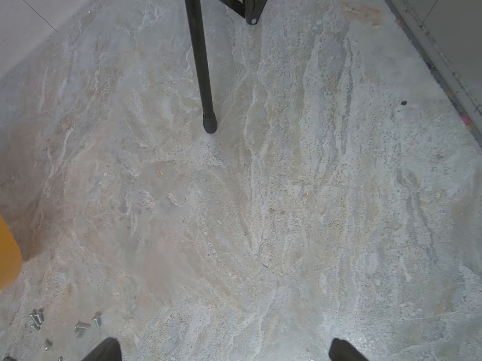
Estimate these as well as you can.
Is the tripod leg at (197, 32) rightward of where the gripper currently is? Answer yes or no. no
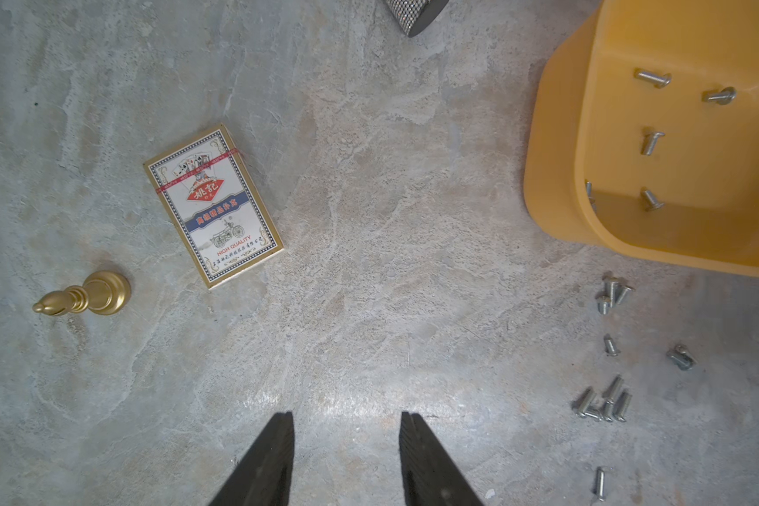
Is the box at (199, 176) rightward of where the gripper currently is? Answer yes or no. no
